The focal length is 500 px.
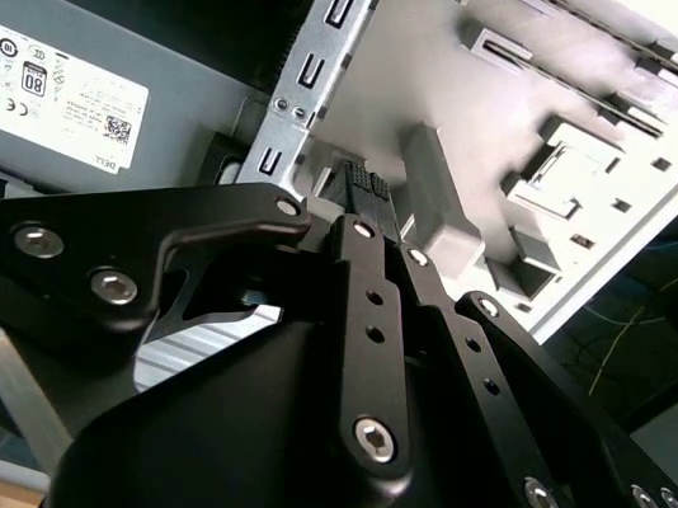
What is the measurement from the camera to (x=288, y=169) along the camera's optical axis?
0.634 feet

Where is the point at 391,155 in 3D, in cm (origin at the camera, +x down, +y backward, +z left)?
(-7.2, -36.9, -3.8)

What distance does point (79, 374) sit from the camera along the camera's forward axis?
0.232ft

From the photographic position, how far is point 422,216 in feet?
0.88

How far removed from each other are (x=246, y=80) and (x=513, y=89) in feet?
0.71

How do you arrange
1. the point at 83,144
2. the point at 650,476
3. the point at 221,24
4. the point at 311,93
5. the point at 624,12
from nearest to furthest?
the point at 650,476 < the point at 311,93 < the point at 83,144 < the point at 221,24 < the point at 624,12

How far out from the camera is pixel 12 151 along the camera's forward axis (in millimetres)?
205

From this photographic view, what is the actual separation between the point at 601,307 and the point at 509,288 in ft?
4.30

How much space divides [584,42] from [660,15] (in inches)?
1.83

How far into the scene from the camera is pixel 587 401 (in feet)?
0.35

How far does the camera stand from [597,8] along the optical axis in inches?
12.23

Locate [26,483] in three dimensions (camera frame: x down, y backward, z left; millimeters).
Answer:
(442, -941, 603)

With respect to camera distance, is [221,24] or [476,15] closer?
[221,24]

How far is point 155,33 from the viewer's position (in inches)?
7.38

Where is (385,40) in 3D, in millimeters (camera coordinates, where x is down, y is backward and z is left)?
(-138, -324, -30)

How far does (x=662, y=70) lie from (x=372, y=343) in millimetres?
320

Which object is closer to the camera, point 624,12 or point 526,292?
point 624,12

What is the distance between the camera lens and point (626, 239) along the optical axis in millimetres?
417

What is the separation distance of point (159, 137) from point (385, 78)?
18.6 cm

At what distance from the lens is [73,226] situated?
0.259 ft

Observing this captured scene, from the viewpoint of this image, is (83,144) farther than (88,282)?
Yes

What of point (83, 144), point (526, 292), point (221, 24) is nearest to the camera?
point (83, 144)

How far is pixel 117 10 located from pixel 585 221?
36.1 cm
